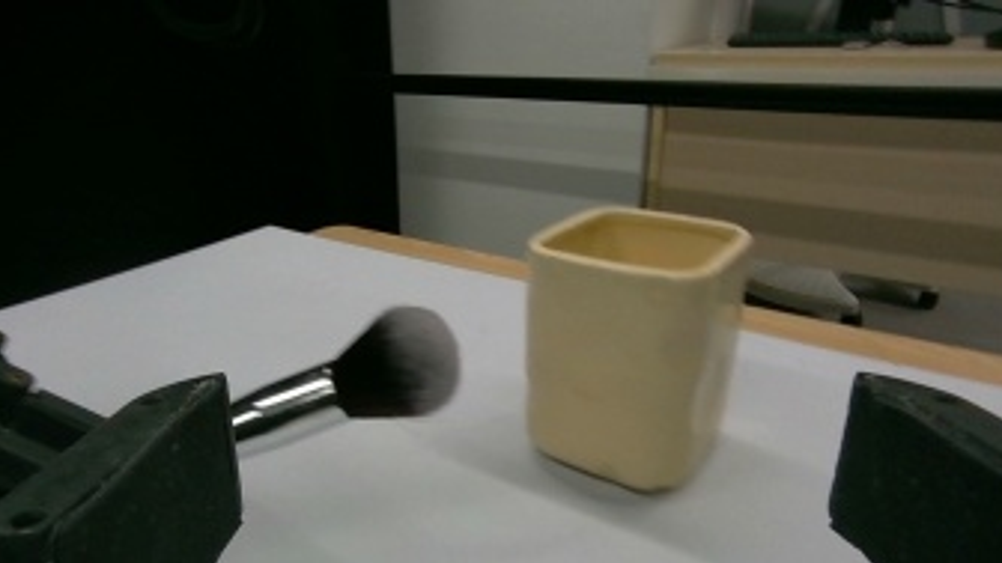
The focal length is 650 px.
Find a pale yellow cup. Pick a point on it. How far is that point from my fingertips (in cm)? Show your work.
Where the fingertips would meet: pixel (529, 394), depth ≈ 11.2 cm
Pale yellow cup: pixel (636, 281), depth ≈ 25.0 cm
Ahead = object depth − fingertip depth = 25.0 − 11.2 = 13.8 cm
Right of the fingertips ≈ 5.2 cm
Down from the fingertips ≈ -3.6 cm
Total distance = √(ahead² + right² + down²) = √(13.8² + 5.2² + (-3.6)²) = 15.2 cm
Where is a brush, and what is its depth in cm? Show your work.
Location: (389, 379)
Opposite edges: (250, 393), (458, 351)
Span in pixels = √((458 − 250)² + (393 − 351)²) = 212 px
Real span ≈ 6.6 cm
Depth = focal length × real span / span in pixels = 650 × 6.6 / 212 = 20.2 cm
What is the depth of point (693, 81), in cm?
109.3
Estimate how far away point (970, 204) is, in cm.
119.6
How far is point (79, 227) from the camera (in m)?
1.327
